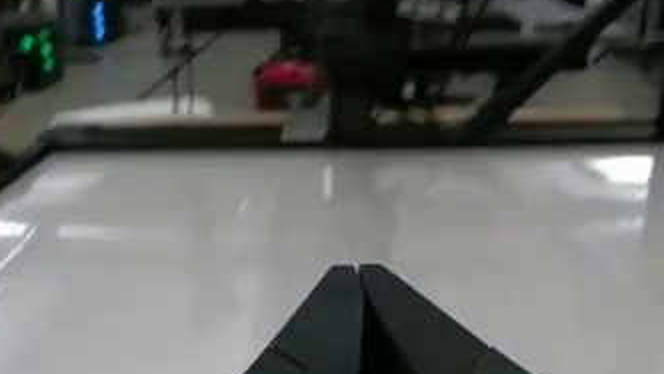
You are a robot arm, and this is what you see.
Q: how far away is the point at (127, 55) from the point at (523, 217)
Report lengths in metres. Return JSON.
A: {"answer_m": 5.051}
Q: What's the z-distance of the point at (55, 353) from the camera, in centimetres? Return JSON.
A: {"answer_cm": 39.0}
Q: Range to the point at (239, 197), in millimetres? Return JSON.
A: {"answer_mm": 623}
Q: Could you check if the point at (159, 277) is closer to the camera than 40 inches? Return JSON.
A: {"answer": true}
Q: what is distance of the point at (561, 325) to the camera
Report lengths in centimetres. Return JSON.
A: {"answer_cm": 41.2}
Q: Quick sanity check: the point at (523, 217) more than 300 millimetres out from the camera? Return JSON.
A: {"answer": true}
